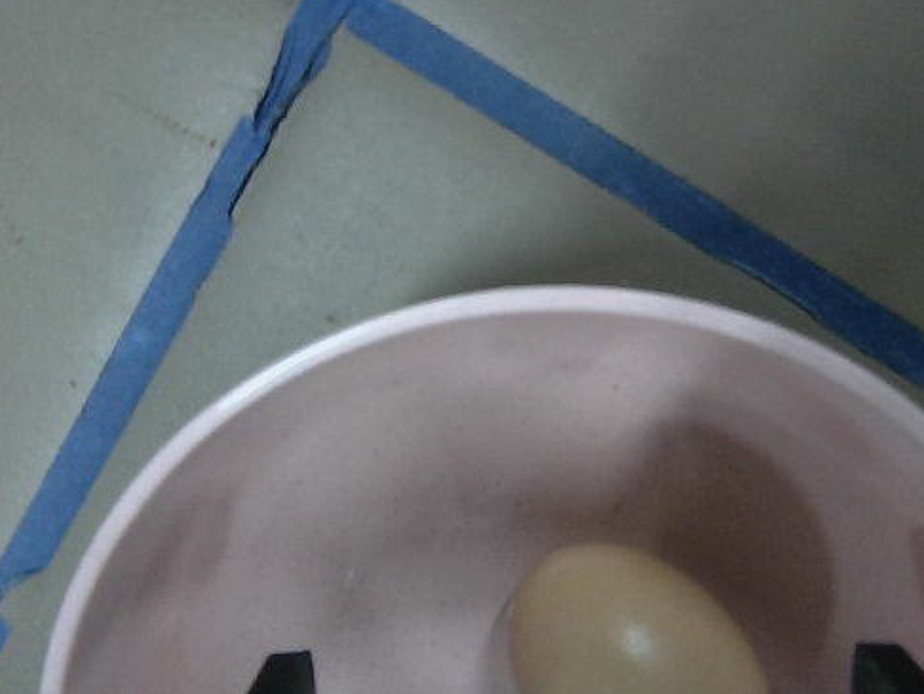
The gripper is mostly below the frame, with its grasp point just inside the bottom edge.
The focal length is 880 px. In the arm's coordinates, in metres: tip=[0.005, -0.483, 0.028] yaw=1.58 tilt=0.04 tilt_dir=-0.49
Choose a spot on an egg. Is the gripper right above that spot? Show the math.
Egg: pixel (637, 675)
Going straight down, the gripper lands at: (576, 668)
Gap right in the image ≈ 0.011 m
Gap up in the image ≈ -0.001 m
Image right, in the arm's axes = (cos(yaw), sin(yaw)) = (cos(1.58), sin(1.58)) = (-0.009, 1.000)
Image up, in the arm's axes = (-sin(yaw), cos(yaw)) = (-1.000, -0.009)
Move = gap right * image right + gap up * image up = 0.011 * (-0.009, 1.000) + (-0.001) * (-1.000, -0.009) = (0.001, 0.011) m
Goal = tip + move = (0.005, -0.483) + (0.001, 0.011) = (0.006, -0.472) m
Length of the move = sqrt(0.001^2 + 0.011^2) = 0.011 m
Lined up (within 0.02 m)? 0.011 < 0.02, so yes
